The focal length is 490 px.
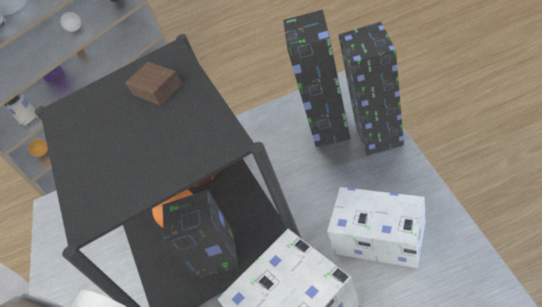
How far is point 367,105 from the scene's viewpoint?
29.56 inches

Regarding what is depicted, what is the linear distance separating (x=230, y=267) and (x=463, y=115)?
1.20 m

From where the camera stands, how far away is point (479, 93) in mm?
1710

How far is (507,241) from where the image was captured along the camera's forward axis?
1.35 metres

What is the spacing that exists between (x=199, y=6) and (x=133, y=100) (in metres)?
2.01

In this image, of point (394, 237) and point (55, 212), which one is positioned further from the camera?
point (55, 212)

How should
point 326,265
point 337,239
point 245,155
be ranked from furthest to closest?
point 337,239, point 326,265, point 245,155

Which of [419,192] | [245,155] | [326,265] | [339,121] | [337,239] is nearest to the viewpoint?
[245,155]

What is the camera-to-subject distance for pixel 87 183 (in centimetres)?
61.8

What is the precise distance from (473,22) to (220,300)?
1732 millimetres

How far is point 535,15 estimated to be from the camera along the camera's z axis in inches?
74.44

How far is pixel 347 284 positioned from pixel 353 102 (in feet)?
1.03

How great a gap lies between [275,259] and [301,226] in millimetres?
132

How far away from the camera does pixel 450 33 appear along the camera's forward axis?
76.62 inches

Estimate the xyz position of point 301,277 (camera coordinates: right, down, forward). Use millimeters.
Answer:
(40, 159, 629)

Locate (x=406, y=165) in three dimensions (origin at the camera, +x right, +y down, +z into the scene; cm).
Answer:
(22.0, 2.0, 80.2)

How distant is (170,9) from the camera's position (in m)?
2.64

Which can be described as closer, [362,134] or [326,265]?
[326,265]

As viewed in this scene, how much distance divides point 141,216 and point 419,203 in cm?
47.8

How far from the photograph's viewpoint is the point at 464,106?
1.69 m

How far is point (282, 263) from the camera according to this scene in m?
0.65

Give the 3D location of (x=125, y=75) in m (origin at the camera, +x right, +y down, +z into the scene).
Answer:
(-0.222, -0.119, 0.751)
